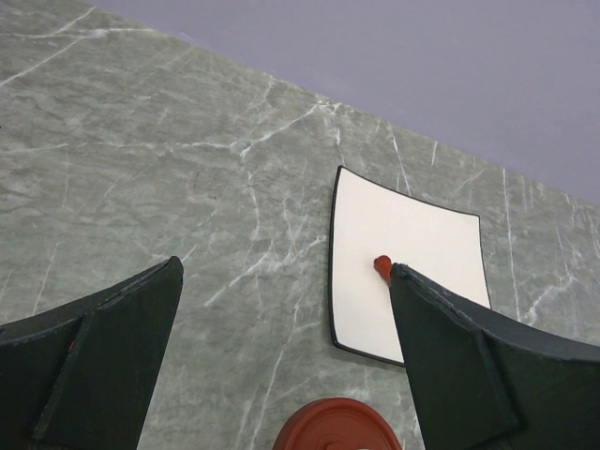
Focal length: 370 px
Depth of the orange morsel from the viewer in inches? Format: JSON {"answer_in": 15.4}
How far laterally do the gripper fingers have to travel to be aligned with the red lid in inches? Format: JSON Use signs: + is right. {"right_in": 1.2}
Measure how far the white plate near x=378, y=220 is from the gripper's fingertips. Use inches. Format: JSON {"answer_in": 11.8}
